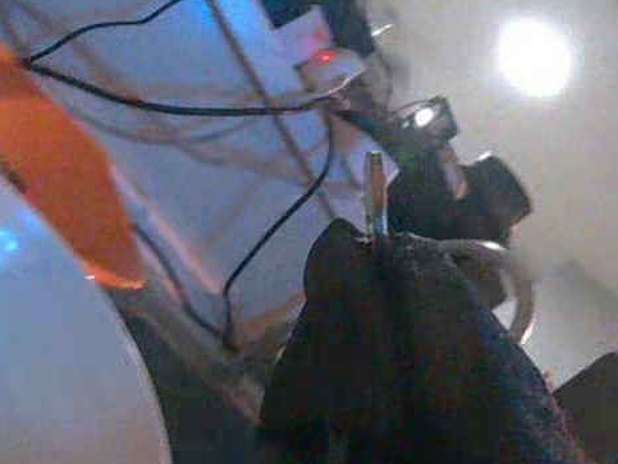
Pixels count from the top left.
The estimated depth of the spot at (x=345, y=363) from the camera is 6.3 centimeters.
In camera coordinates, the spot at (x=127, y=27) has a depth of 45.9 centimeters.
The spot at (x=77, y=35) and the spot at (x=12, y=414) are 36.0 centimeters apart.
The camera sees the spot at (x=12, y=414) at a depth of 18.2 centimeters.
